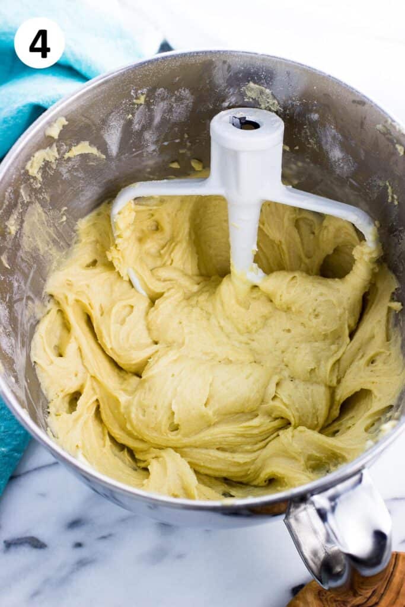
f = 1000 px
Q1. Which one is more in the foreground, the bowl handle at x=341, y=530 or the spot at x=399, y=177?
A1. bowl handle at x=341, y=530

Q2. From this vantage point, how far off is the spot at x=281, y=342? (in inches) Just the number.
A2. 27.0

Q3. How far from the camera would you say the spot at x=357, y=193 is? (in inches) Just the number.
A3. 26.0

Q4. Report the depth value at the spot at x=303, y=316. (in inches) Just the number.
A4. 26.7

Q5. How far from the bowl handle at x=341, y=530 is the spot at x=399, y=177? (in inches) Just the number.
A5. 9.1

